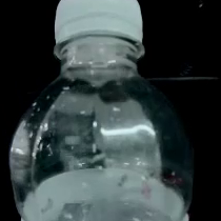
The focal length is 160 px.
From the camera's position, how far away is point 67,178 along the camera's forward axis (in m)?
0.065

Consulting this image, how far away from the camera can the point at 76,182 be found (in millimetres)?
65

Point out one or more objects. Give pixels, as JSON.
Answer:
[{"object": "clear water bottle", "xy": [102, 194]}]

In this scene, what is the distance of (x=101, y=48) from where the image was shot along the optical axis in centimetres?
8.5

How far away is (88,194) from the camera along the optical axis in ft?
0.209
